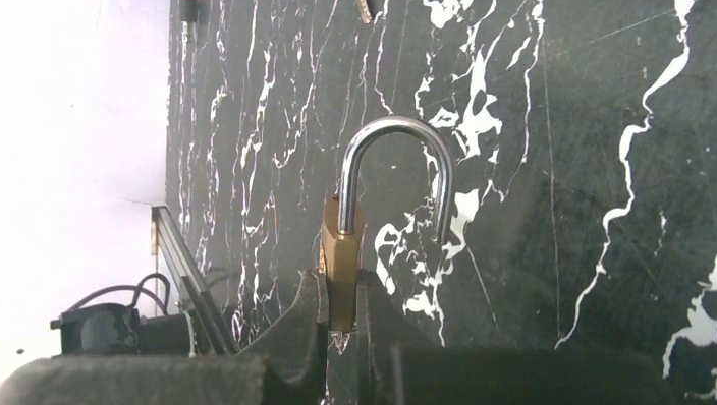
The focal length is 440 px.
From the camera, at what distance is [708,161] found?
112 mm

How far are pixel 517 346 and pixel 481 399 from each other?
5.65 inches

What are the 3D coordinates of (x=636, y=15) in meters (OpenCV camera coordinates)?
(0.078, -0.052, 0.126)

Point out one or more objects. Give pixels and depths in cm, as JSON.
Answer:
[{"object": "brass padlock", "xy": [342, 264], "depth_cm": 12.4}]

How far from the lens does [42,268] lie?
2.369 ft

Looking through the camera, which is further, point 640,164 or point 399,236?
point 399,236

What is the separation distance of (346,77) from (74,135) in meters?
0.610

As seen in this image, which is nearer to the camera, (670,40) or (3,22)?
(670,40)

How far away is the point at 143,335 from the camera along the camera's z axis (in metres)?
0.505

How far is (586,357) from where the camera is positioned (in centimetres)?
3.3

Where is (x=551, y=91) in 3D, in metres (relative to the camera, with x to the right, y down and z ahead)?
(0.064, -0.037, 0.148)

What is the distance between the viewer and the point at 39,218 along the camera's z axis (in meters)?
0.694

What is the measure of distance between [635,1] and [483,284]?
104 millimetres

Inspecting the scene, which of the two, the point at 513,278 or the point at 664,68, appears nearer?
the point at 664,68

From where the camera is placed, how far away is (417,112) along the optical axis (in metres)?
0.203

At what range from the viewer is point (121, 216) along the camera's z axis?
2.497ft

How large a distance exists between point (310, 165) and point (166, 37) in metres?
0.494

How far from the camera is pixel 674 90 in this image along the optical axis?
0.118m
